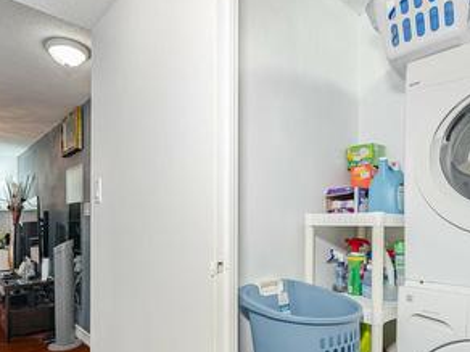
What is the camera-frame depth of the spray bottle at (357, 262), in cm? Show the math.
Edge pixels: (357, 237), (357, 295)
Physical size across the line of sight ≈ 23.1 cm
Size in pixels = 295 - 237 = 58 px
Focal length ≈ 330 px
Distance = focal length * physical size / size in pixels = 330 * 23.1 / 58 = 131.4 cm
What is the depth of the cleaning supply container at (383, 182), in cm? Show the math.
Edge pixels: (385, 157), (385, 212)
Physical size across the line of sight ≈ 21.0 cm
Size in pixels = 212 - 157 = 55 px
Distance = focal length * physical size / size in pixels = 330 * 21.0 / 55 = 126.0 cm
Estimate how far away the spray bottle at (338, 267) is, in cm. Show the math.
Edge pixels: (336, 249), (336, 291)
Physical size across the line of sight ≈ 17.6 cm
Size in pixels = 291 - 249 = 42 px
Distance = focal length * physical size / size in pixels = 330 * 17.6 / 42 = 138.3 cm
